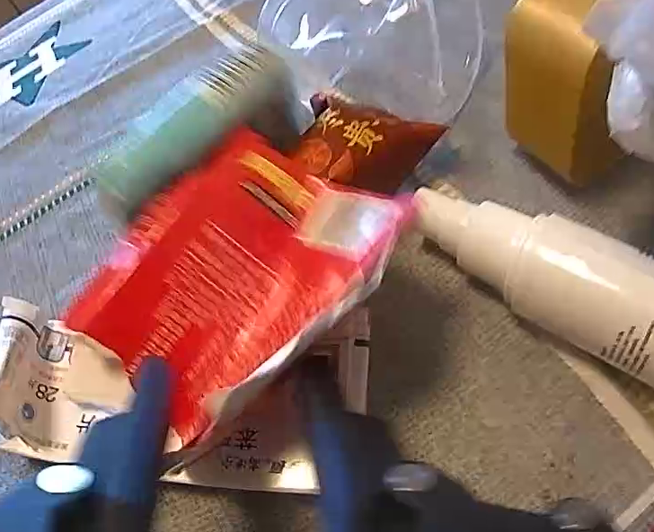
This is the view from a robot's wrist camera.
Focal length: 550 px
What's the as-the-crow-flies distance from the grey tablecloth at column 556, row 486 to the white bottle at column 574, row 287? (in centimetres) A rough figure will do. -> Around 5 centimetres, point to point.
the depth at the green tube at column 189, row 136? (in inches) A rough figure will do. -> 6 inches.
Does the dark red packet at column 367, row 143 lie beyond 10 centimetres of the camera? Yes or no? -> Yes
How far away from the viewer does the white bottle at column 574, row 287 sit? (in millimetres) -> The white bottle at column 574, row 287 sits about 130 millimetres away.
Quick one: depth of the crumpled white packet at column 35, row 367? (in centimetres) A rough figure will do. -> Approximately 15 centimetres.
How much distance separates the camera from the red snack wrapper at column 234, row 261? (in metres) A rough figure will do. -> 0.13 metres or so.
